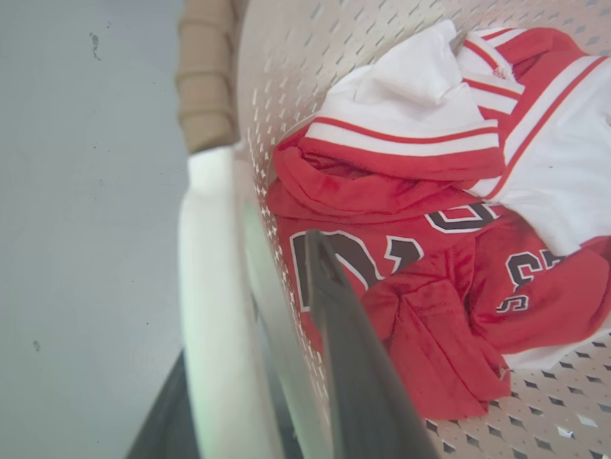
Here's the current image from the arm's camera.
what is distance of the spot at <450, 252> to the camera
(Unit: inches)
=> 9.0in
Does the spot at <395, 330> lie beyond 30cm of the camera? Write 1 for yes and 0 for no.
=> 0
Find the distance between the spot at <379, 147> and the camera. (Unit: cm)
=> 21.7cm
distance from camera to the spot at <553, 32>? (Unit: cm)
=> 21.0cm
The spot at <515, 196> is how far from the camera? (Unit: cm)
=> 21.9cm
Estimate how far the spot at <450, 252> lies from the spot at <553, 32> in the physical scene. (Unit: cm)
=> 16.8cm
